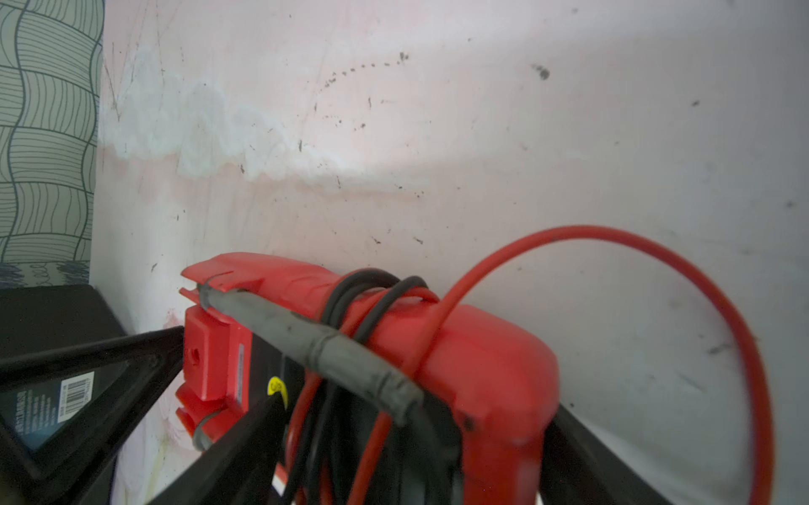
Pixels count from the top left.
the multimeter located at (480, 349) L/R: right
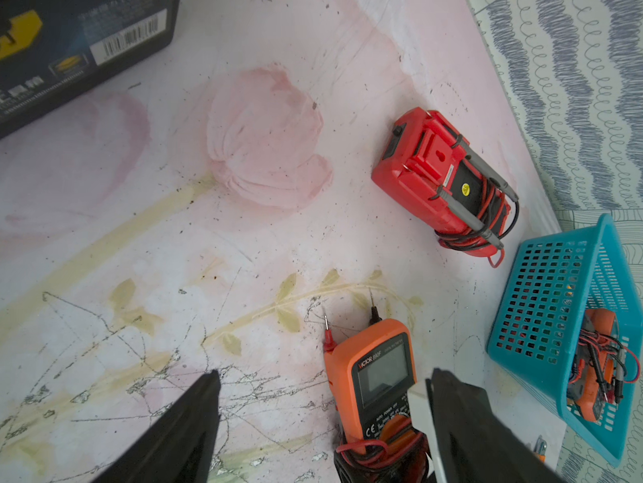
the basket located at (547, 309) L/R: right
